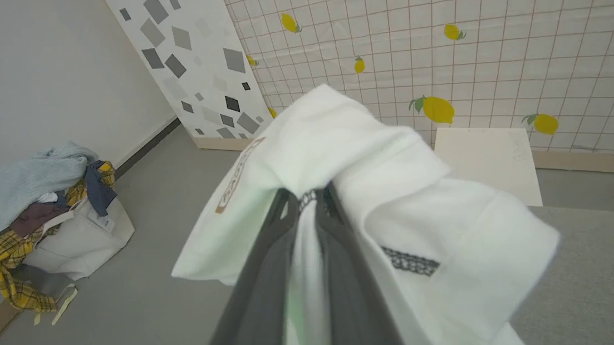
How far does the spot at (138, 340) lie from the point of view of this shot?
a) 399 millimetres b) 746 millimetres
b
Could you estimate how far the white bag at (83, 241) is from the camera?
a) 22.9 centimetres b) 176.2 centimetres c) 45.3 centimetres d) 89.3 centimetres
d
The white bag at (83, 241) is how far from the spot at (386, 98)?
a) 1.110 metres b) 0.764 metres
a
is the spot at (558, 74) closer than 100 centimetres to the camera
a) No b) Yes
b
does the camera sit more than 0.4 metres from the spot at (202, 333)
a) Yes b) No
a
